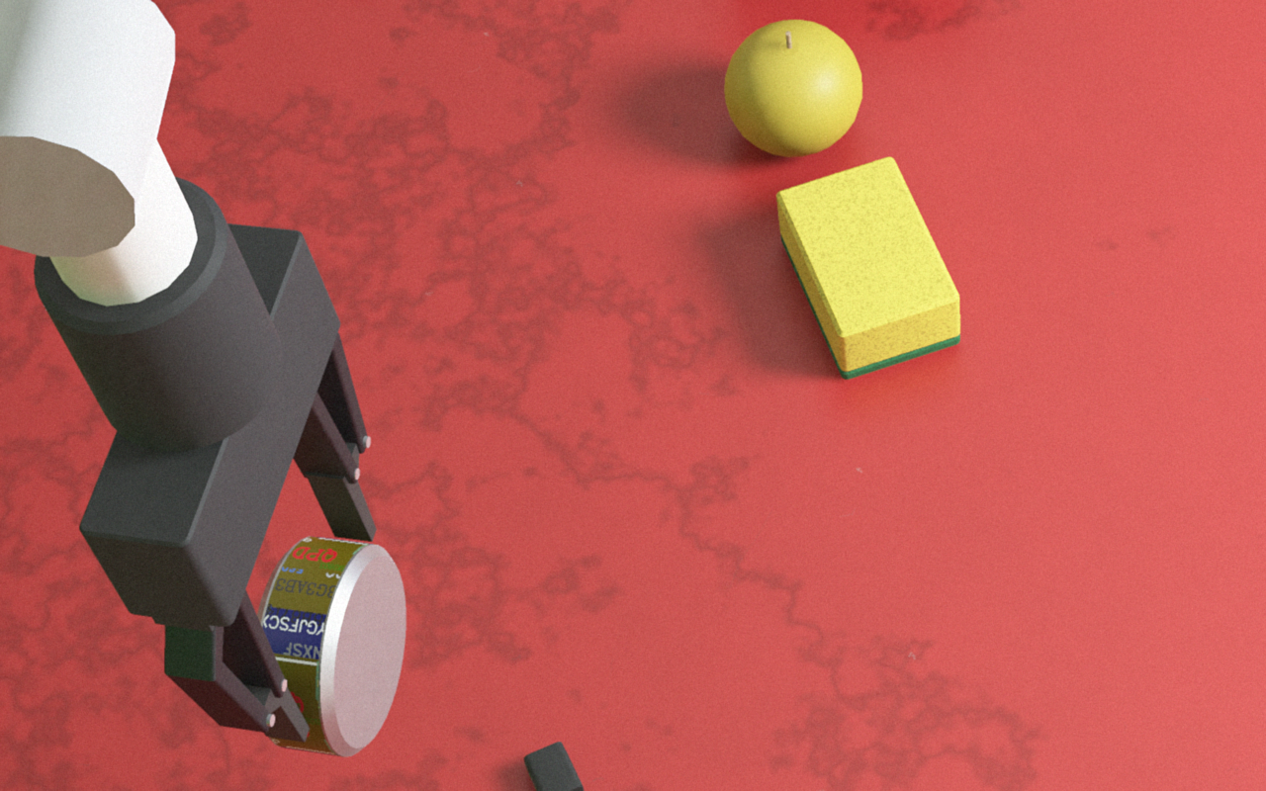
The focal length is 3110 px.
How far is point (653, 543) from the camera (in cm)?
142.3
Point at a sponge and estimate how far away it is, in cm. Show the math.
Location: (868, 268)
Opposite edges: (829, 176), (910, 359)
Size in the image = √((910 - 829)² + (359 - 176)²) = 200 px
Physical size ≈ 9.7 cm
Depth = focal length × physical size / size in the image = 3110 × 9.7 / 200 = 150.8 cm
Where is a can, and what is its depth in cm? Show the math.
Location: (336, 639)
Opposite edges: (315, 752), (342, 540)
Size in the image = √((342 - 315)² + (752 - 540)²) = 214 px
Physical size ≈ 8.4 cm
Depth = focal length × physical size / size in the image = 3110 × 8.4 / 214 = 122.1 cm
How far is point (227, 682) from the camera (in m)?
1.12
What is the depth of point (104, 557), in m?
1.07
